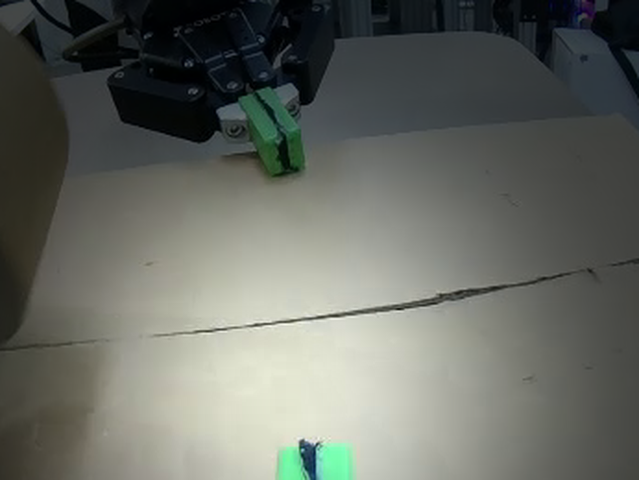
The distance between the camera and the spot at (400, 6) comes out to 2.42 m.
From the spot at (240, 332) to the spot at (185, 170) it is 0.12 m.
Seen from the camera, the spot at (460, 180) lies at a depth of 0.29 m.
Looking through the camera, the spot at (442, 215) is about 0.26 m away.
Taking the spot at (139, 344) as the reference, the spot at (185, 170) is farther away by 0.09 m.
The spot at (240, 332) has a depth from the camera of 0.22 m.
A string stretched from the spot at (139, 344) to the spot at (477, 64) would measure 0.57 m.
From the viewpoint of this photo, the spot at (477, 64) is 0.68 m away.
